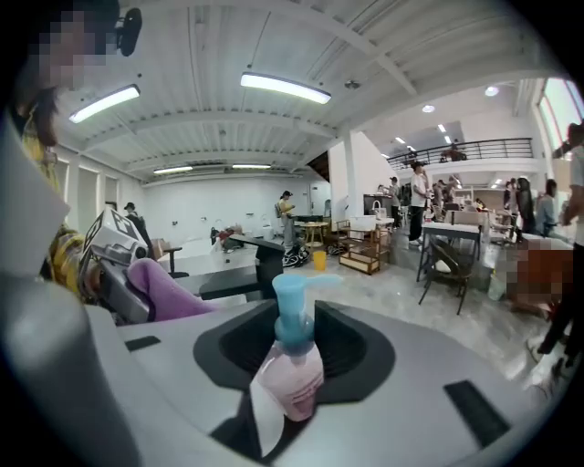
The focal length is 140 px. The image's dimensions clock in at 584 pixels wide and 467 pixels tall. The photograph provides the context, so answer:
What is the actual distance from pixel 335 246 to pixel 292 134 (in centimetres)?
270.2

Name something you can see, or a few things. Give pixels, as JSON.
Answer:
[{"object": "soap dispenser", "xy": [292, 369]}]

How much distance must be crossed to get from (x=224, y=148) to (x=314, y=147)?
2560 millimetres

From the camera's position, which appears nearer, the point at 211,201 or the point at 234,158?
the point at 234,158

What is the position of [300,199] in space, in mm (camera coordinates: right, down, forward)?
(239, -1563, 6000)

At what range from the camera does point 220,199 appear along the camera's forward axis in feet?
15.768

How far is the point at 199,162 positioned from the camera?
147.50 inches

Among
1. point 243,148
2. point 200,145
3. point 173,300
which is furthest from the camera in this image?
point 243,148

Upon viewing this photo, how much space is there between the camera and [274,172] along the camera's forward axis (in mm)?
5267

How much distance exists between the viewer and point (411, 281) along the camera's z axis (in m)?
1.494

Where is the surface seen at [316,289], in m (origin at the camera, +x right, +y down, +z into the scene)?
(0.275, 0.728, 1.729)

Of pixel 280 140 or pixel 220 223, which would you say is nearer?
pixel 280 140

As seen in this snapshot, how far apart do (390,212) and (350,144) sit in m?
2.162

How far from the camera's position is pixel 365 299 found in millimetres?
1366

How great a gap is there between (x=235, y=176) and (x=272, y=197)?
65.84 inches

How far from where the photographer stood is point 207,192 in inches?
180.01

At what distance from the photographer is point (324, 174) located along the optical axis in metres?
5.004

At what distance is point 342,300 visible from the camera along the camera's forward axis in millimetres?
1430
